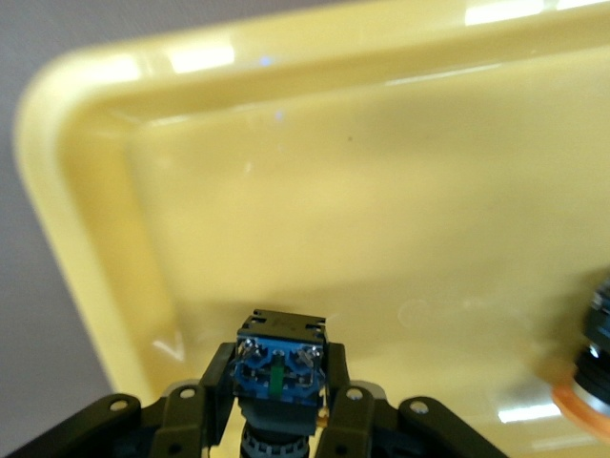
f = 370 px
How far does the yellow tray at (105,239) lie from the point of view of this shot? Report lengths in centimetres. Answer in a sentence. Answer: I'd estimate 14.0 centimetres.
